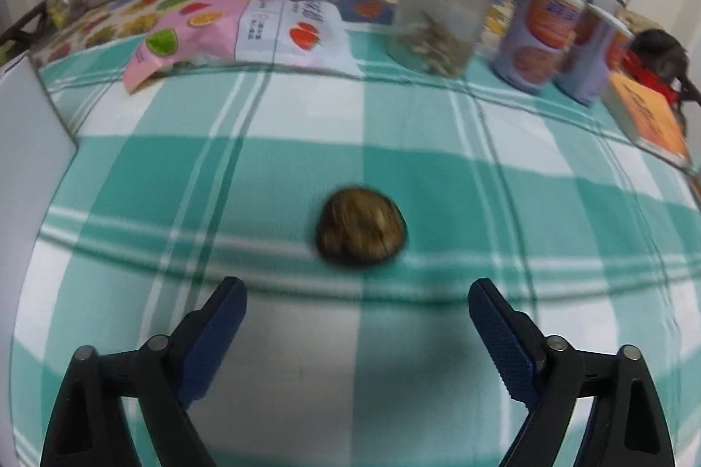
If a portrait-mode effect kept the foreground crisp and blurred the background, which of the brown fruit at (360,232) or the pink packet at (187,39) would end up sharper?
the brown fruit

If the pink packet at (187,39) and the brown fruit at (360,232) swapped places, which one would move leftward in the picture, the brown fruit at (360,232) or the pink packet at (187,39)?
the brown fruit

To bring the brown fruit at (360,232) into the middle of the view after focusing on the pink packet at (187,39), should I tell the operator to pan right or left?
right

